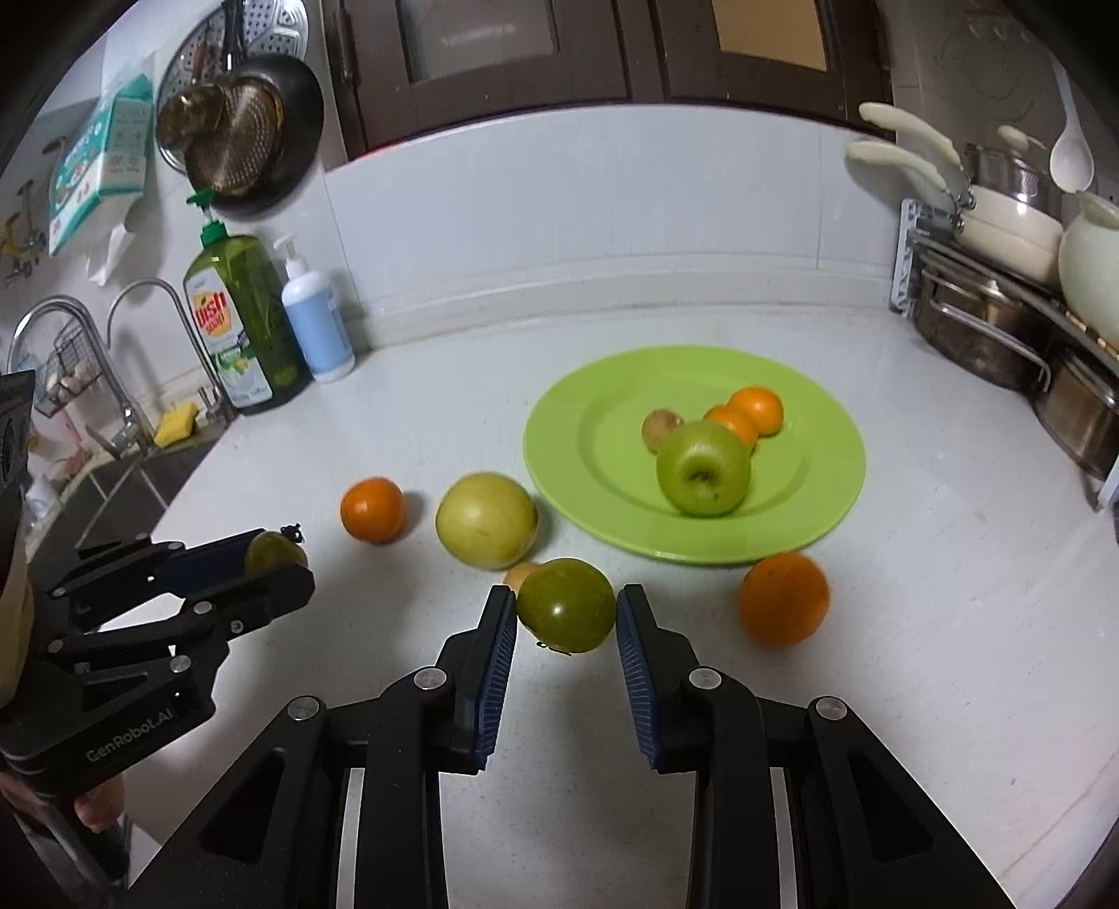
Express, in the camera's frame, the shift needed to bring the big yellow-green fruit seen at [487, 519] to the location of the green plate seen at [588, 462]: left/right, up/down, forward/back.
Right by 0.049 meters, up by 0.029 meters, forward by 0.068 meters

Is the big yellow-green fruit seen at [487, 519] over 0.09 meters wide?
No

Versus the big yellow-green fruit seen at [487, 519], is the green apple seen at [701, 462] further right or further left in the image?
Right

